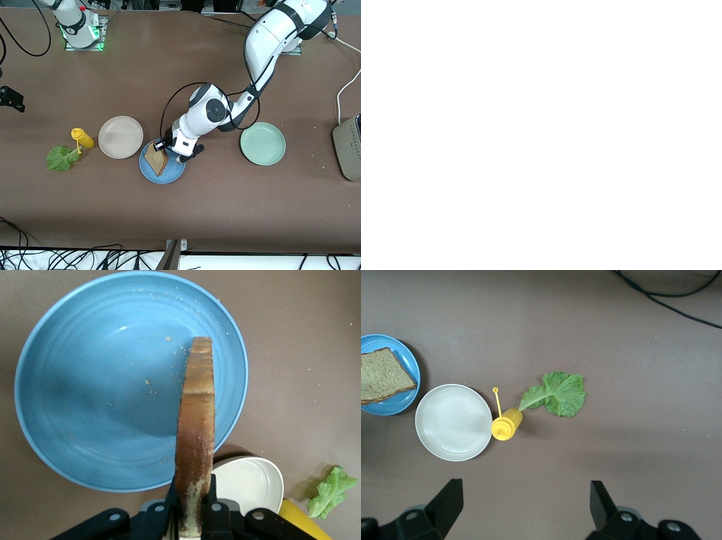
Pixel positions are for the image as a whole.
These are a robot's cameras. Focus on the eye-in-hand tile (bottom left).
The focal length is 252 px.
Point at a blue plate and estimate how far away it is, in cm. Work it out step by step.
Pixel: (77, 397)
Endpoints: (31, 446), (229, 313)
Apparent span = sqrt((229 - 31)^2 + (446 - 313)^2) = 239 px
True span: about 19.1 cm
Distance = focal length * true span / apparent span = 252 * 19.1 / 239 = 20.1 cm
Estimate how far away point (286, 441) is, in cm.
38.7
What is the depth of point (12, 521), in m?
0.222
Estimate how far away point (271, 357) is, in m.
0.312
